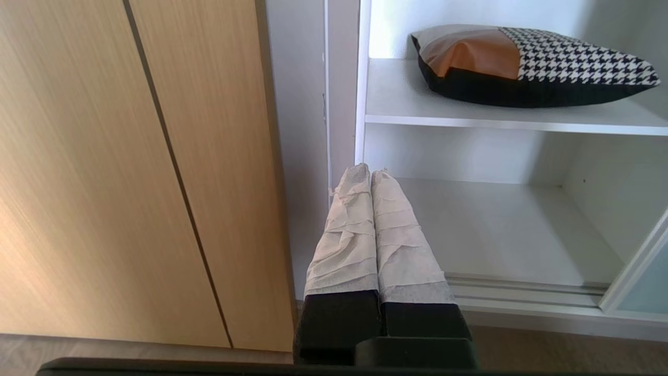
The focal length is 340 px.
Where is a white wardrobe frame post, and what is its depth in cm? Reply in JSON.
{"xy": [341, 93], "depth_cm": 55.6}
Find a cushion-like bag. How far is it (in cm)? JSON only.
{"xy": [527, 62], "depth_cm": 66.2}
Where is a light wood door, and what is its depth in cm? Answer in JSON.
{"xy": [130, 172], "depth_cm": 47.5}
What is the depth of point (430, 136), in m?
1.181
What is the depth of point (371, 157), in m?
1.231
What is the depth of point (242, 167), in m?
0.479
